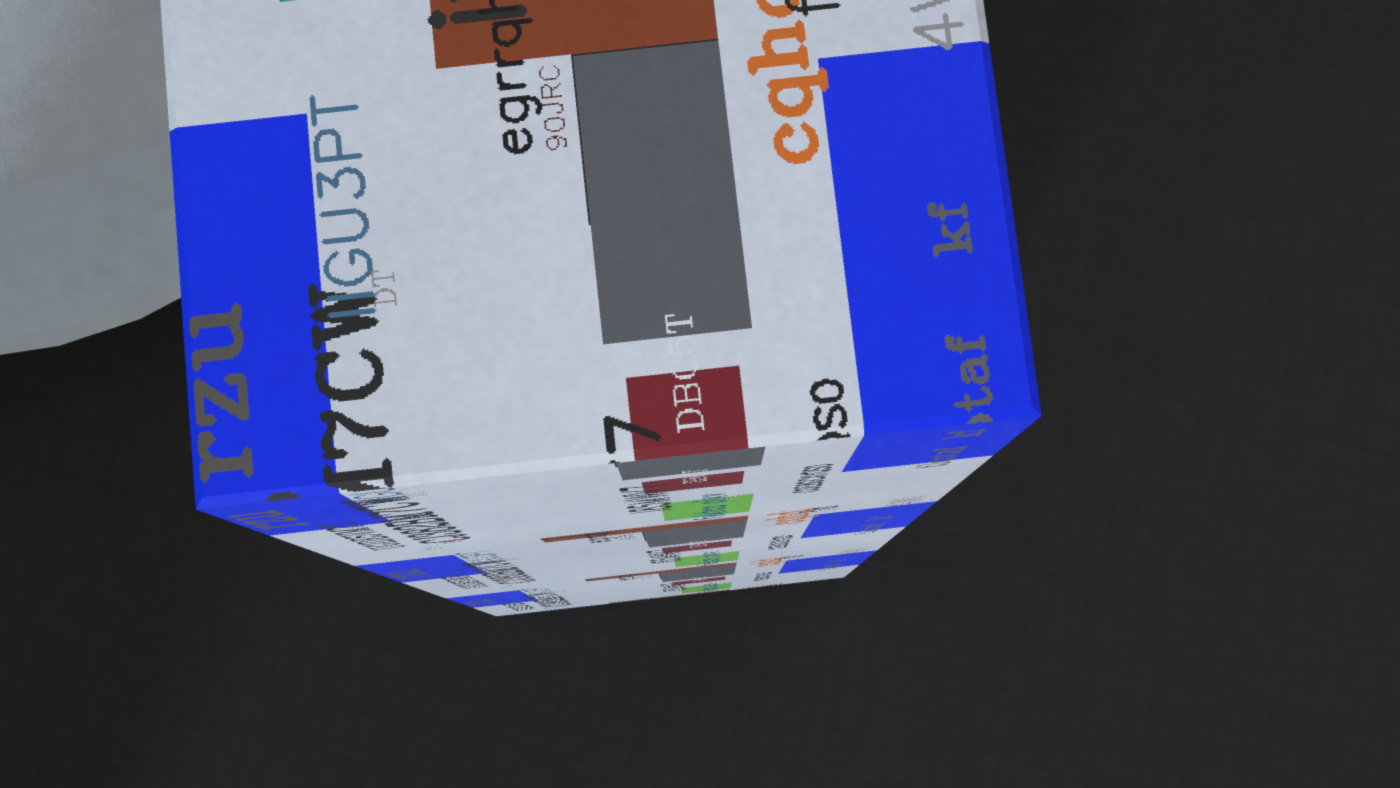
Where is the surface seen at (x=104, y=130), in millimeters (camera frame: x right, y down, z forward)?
(-117, -52, 373)

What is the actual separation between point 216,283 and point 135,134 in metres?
0.238

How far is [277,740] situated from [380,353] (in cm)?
22.7

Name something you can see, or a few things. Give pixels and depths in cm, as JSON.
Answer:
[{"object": "box", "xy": [592, 284], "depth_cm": 15.0}]

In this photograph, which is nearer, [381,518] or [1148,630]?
[381,518]

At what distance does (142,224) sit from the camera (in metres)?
0.360

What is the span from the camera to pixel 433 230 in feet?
0.495

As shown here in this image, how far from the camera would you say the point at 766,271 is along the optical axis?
150 mm

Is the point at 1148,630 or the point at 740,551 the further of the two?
the point at 1148,630

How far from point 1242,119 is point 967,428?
248mm

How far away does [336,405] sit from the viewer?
149 millimetres

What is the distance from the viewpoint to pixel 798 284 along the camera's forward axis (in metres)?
0.150

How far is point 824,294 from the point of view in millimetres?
150

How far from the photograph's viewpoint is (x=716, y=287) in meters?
0.150

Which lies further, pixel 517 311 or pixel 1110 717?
pixel 1110 717

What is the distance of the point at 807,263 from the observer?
0.150 m

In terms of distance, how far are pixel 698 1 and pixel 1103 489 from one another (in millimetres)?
231

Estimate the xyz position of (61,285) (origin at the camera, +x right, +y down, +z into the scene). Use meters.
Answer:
(-0.119, -0.020, 0.354)
